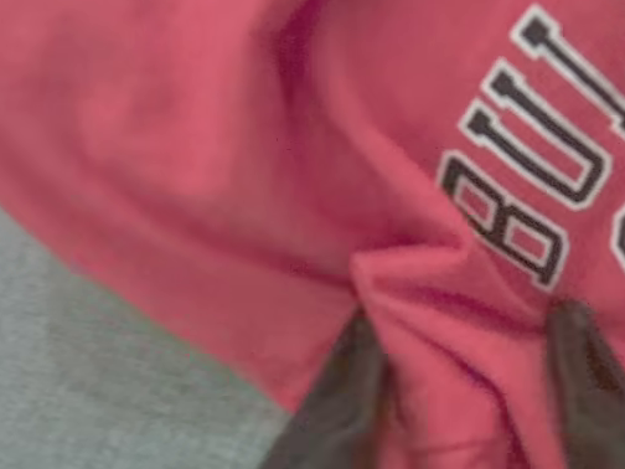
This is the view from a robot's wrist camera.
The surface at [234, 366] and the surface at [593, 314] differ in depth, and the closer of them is the surface at [593, 314].
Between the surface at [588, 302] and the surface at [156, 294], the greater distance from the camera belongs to the surface at [156, 294].
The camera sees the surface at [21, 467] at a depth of 14 centimetres.
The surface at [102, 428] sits 13 centimetres from the camera.
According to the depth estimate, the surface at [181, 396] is 13 centimetres from the camera.
